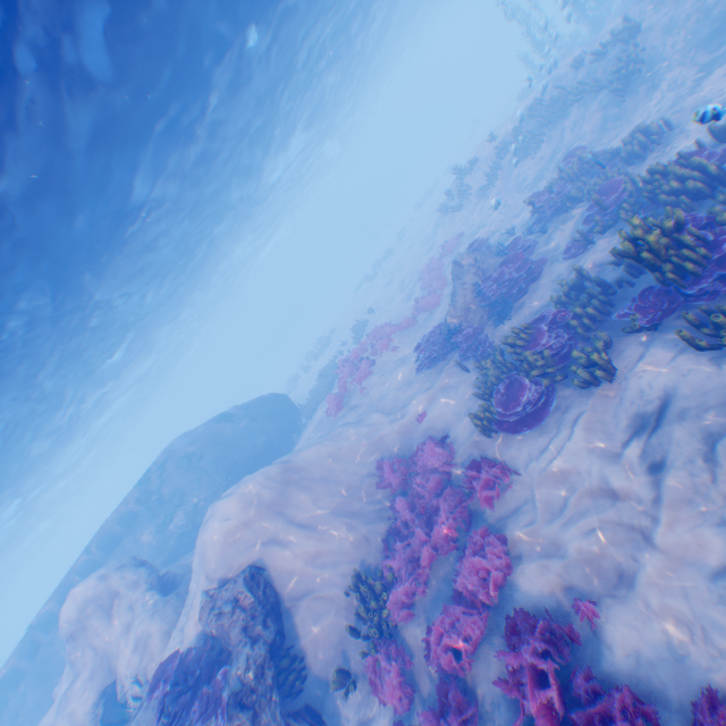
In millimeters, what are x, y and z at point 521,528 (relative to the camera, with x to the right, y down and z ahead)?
(3150, 3286, 7227)

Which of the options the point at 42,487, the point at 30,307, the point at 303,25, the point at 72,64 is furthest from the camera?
the point at 42,487

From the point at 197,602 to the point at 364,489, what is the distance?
5403 mm

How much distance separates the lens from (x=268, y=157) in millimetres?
24844

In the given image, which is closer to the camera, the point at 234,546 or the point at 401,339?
the point at 234,546

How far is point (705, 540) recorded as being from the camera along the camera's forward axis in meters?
4.90

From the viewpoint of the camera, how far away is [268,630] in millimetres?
8266

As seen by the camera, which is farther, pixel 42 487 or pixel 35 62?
pixel 42 487

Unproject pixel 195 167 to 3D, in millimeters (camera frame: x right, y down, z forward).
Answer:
(-7533, -8810, 16344)

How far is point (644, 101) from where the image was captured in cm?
1355

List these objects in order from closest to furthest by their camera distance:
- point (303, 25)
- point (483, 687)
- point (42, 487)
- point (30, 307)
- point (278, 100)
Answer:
point (483, 687)
point (30, 307)
point (303, 25)
point (278, 100)
point (42, 487)

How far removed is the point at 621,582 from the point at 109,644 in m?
15.4

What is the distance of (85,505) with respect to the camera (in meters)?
66.2

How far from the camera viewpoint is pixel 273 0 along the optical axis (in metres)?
13.1

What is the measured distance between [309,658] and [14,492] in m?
27.2

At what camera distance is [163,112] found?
38.8 feet

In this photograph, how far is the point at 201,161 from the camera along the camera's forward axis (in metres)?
16.5

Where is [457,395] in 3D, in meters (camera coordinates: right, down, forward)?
(3.10, 1.06, 11.88)

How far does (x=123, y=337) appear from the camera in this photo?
23.0 meters

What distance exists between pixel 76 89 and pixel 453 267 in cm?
1241

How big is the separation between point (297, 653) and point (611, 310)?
11.0 m

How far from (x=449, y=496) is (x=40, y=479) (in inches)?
1310

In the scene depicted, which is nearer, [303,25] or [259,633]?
[259,633]
